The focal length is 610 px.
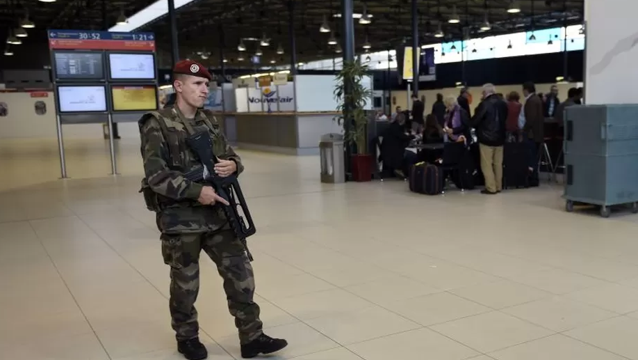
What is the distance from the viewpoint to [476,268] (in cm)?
470

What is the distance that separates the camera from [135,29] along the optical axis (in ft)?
86.2

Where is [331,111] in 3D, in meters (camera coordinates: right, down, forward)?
(0.33, -1.77, 15.71)

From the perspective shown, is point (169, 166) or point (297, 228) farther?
point (297, 228)

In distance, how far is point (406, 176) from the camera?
10.1 meters

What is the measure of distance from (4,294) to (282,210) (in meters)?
3.66

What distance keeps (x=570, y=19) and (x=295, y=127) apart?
719 inches

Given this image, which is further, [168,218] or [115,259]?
[115,259]

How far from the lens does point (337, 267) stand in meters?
4.87

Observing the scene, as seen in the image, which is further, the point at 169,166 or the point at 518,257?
the point at 518,257

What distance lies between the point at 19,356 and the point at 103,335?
46cm

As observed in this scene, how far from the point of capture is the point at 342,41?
10319 mm

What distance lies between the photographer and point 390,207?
24.7 feet

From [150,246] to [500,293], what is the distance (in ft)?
10.9

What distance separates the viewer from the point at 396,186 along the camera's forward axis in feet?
30.7

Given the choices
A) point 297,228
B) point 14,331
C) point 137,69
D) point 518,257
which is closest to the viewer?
point 14,331

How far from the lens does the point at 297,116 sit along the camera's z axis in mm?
15155

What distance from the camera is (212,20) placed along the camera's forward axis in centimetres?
2579

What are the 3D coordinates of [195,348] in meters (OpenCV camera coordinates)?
(-0.64, 0.87, 3.14)

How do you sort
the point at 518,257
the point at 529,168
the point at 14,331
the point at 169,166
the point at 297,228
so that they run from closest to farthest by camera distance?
the point at 169,166 → the point at 14,331 → the point at 518,257 → the point at 297,228 → the point at 529,168

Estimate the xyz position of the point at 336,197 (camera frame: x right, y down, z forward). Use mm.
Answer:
(238, 243, 8461)

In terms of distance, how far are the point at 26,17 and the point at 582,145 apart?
17467 millimetres

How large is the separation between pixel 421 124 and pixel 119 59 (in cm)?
648
